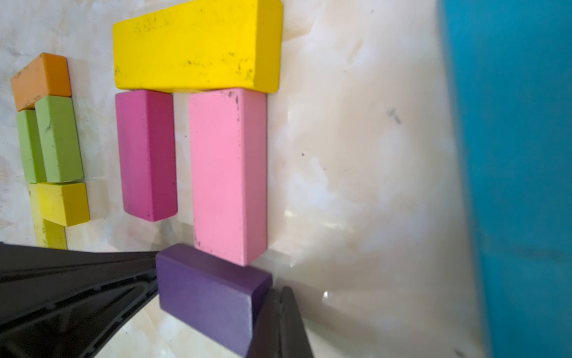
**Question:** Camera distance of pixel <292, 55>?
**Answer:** ~3.4 inches

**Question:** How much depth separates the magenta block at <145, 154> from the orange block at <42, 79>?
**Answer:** ~2.3 inches

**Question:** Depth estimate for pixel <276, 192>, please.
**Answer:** ~3.8 inches

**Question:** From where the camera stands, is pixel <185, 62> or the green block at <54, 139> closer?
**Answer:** Pixel <185, 62>

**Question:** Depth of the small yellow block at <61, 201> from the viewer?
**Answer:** ~7.0 inches

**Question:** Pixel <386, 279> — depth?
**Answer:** ~3.1 inches

